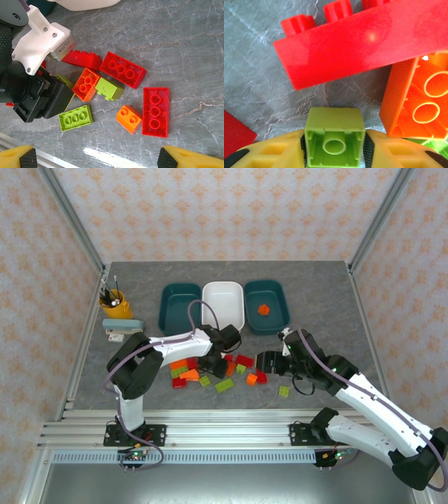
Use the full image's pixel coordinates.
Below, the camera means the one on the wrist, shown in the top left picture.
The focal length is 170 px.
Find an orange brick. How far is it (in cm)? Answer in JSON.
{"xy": [128, 119], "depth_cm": 23.0}
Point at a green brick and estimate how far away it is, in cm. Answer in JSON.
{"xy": [75, 118], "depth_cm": 29.9}
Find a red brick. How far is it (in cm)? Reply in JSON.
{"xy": [155, 111], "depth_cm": 22.2}
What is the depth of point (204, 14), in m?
0.222
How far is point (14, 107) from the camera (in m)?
0.228
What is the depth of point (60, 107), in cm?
25.9
